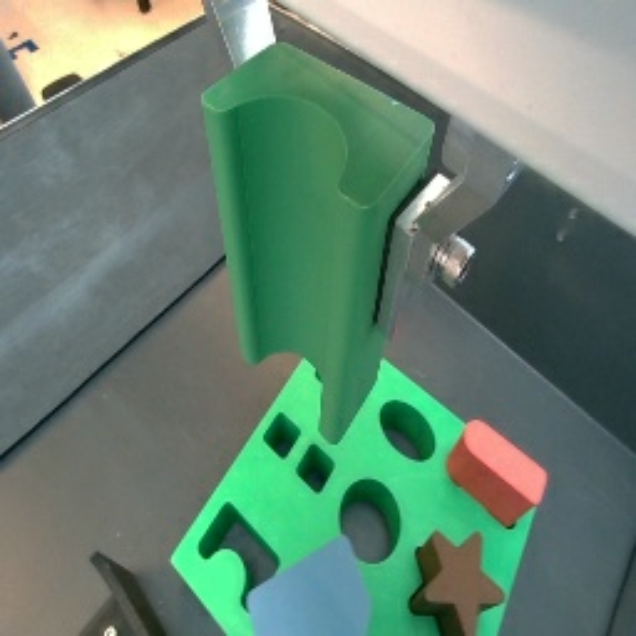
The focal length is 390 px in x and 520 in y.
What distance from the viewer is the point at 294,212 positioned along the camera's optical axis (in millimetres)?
140

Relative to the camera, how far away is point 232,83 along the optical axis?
122 mm

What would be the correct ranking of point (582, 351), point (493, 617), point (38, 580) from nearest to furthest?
point (493, 617) → point (38, 580) → point (582, 351)

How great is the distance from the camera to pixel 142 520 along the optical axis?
37.5 centimetres

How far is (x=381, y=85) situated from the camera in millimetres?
443

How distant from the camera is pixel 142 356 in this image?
1.494 feet

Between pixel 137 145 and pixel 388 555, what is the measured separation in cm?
43.8

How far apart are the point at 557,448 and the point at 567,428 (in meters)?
0.024

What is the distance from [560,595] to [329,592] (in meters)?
0.263

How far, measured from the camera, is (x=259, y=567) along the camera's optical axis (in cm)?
35.1

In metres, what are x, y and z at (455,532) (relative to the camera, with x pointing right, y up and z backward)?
(0.122, -0.135, -0.323)

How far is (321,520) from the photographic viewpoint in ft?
1.075

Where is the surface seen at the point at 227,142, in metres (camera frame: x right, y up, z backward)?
(-0.027, 0.042, -0.125)

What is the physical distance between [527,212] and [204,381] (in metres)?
0.371

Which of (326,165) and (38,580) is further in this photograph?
(38,580)

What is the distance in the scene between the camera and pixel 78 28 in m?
2.086

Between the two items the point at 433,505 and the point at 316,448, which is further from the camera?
the point at 316,448

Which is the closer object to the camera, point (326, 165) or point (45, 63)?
point (326, 165)

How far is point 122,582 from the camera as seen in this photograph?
307mm

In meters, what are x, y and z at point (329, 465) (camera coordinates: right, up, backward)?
(0.017, -0.105, -0.365)

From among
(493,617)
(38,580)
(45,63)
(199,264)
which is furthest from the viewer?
(45,63)

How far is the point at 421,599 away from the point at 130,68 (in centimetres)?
51.4

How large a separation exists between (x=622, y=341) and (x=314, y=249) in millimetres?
382
